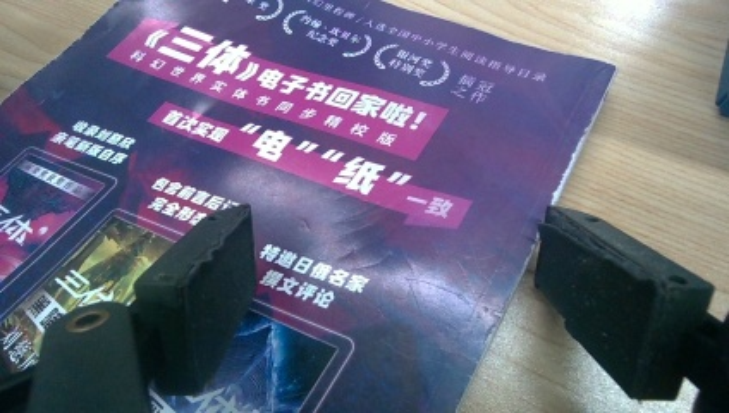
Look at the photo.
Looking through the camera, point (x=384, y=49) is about 141 millimetres away.
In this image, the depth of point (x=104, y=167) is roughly 126 millimetres.
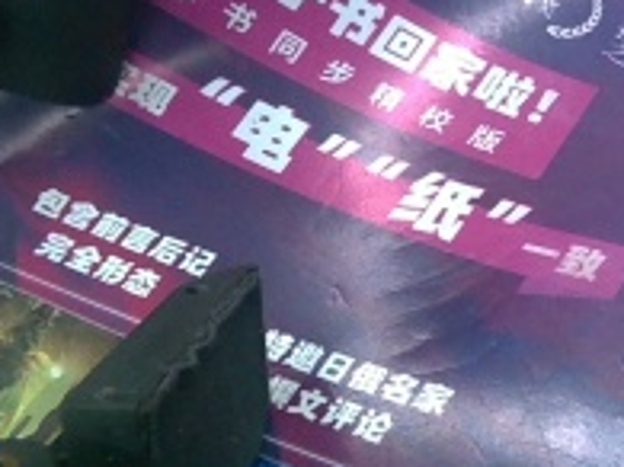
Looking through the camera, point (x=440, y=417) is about 96 millimetres away.
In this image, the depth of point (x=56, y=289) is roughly 126 millimetres.
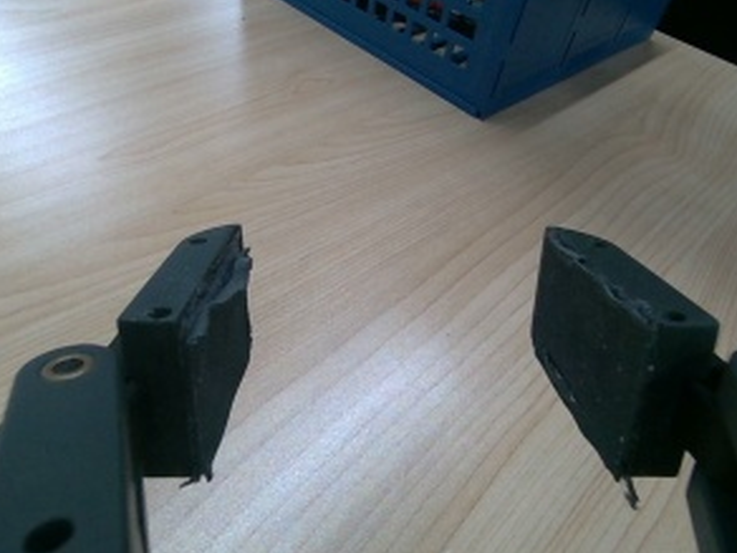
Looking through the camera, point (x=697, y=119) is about 390 millimetres away.
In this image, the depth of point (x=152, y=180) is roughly 266 millimetres.
